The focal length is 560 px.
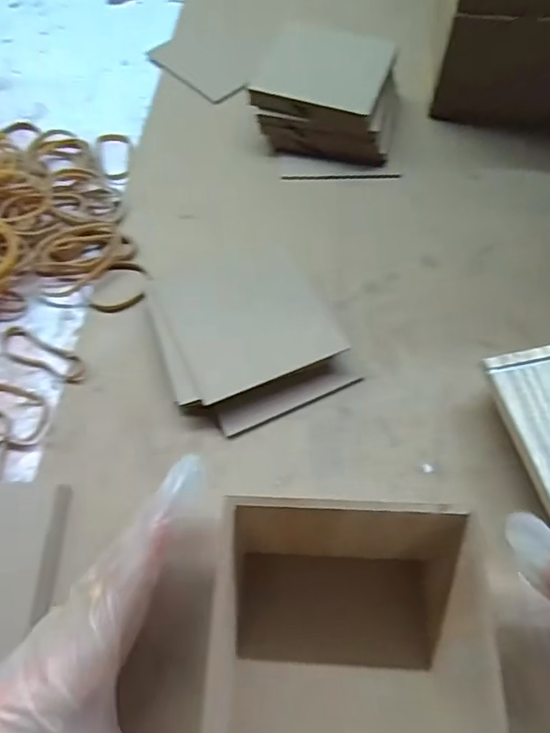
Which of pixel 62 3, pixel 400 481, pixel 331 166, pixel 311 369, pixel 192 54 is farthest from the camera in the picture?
pixel 62 3

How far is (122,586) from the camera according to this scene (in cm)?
25.8

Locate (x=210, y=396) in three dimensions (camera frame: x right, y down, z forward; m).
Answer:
(-0.042, 0.020, 0.365)

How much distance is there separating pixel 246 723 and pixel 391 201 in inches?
15.45

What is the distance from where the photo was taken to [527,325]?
41.5cm

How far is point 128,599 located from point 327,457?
0.161 m

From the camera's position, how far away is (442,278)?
44.3 centimetres

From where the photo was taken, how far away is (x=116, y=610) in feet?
0.832

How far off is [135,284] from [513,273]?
29.5 cm

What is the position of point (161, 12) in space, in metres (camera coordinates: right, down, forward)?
(-0.124, -0.387, 0.610)

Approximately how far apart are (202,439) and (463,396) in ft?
0.590

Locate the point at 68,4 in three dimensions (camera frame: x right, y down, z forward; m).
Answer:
(-0.232, -0.407, 0.628)

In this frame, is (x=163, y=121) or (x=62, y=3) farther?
(x=62, y=3)

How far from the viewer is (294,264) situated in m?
0.440

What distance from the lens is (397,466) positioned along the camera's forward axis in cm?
36.5

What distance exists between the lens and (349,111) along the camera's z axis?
1.504 ft

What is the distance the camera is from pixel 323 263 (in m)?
0.440

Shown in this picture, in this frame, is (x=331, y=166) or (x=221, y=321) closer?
(x=221, y=321)

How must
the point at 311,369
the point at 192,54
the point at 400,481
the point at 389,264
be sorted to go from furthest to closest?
the point at 192,54
the point at 389,264
the point at 311,369
the point at 400,481

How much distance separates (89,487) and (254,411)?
118 millimetres

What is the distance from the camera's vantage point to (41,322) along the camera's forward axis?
0.422 m

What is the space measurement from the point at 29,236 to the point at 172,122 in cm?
18.5

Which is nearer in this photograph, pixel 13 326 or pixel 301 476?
pixel 301 476
